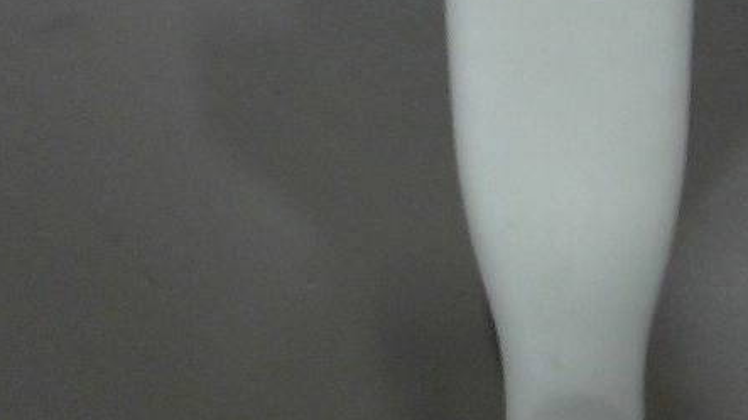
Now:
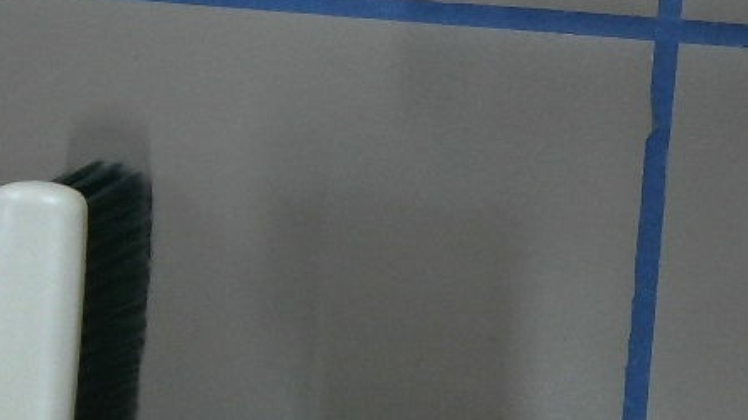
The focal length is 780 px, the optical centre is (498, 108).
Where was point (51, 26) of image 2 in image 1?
out of view
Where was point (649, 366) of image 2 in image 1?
out of view
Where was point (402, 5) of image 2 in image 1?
out of view
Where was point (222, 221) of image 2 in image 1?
out of view
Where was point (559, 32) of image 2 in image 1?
out of view
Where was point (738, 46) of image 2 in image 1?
out of view
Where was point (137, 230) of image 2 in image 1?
out of view
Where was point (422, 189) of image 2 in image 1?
out of view
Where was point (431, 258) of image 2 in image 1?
out of view
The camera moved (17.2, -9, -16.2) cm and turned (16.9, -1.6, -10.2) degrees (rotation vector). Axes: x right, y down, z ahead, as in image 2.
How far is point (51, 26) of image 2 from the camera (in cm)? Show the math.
Same point in image 1: out of view, so can't triangulate
Depth ≈ 35.8 cm
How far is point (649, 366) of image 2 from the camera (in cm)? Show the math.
Same point in image 1: out of view, so can't triangulate
Depth ≈ 32.5 cm
